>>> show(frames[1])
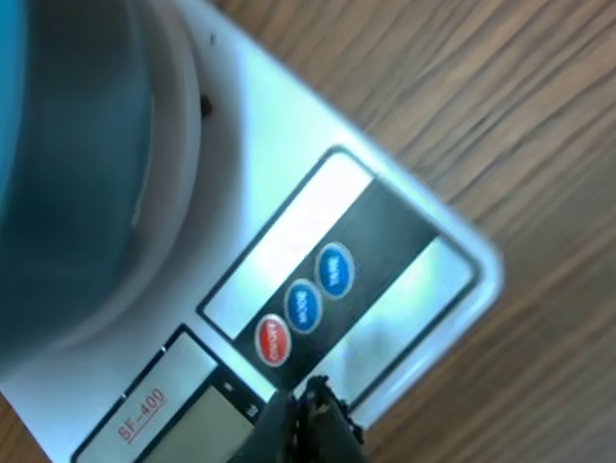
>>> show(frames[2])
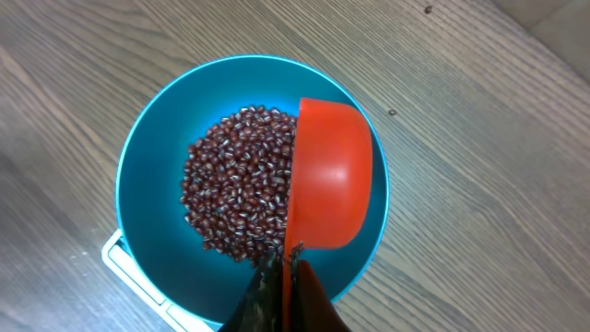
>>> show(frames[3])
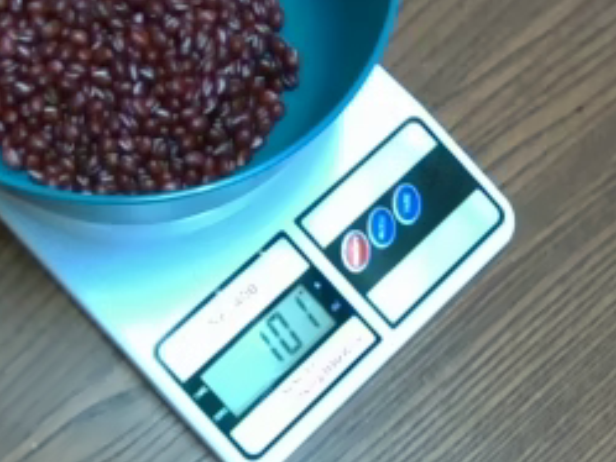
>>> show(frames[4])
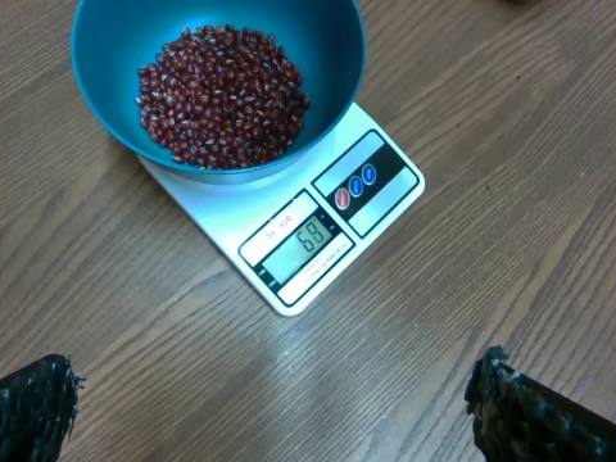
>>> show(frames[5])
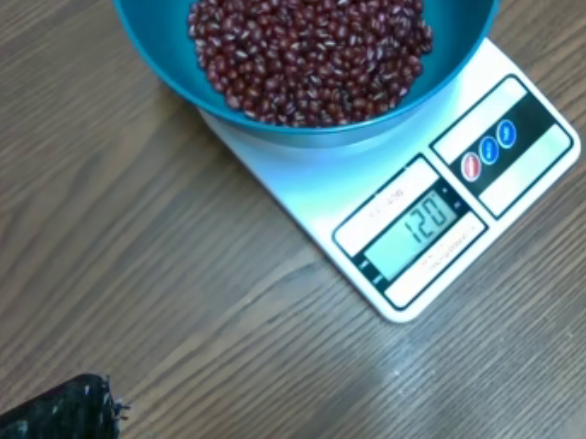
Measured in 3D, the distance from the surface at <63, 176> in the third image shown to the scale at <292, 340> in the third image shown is 4 in.
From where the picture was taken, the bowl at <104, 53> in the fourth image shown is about 10 in away.
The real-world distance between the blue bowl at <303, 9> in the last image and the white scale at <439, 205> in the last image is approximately 5 in.
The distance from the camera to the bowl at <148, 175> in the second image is 8 in.
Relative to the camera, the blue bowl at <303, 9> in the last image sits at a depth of 11 in.
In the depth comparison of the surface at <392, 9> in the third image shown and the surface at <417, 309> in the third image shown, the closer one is the surface at <392, 9> in the third image shown.
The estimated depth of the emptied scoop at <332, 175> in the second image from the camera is 4 in.
